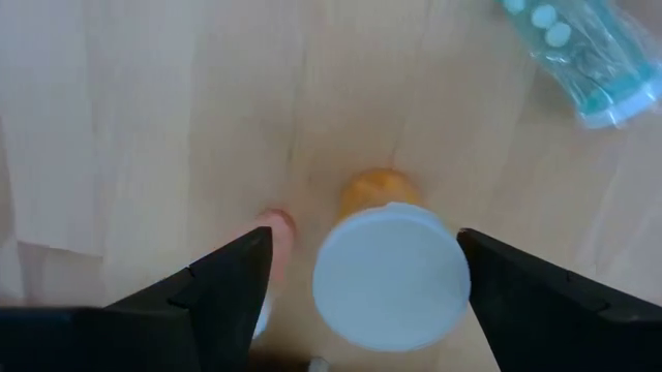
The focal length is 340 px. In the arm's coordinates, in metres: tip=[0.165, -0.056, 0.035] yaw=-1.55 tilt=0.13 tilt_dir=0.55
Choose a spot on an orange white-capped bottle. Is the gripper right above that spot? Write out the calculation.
Orange white-capped bottle: pixel (388, 273)
Spot straight below the gripper: (364, 247)
Gap right in the image ~ 0.006 m
Gap up in the image ~ -0.001 m
Image right, in the arm's axes = (cos(yaw), sin(yaw)) = (cos(-1.55), sin(-1.55)) = (0.021, -1.000)
Image up, in the arm's axes = (-sin(yaw), cos(yaw)) = (1.000, 0.021)
Move = gap right * image right + gap up * image up = 0.006 * (0.021, -1.000) + (-0.001) * (1.000, 0.021) = (-0.001, -0.006) m
Goal = tip + move = (0.165, -0.056) + (-0.001, -0.006) = (0.164, -0.062) m
Distance to move = sqrt((-0.001)**2 + (-0.006)**2) = 0.006 m
Lined up (within 0.02 m)? 0.006 < 0.02, so yes
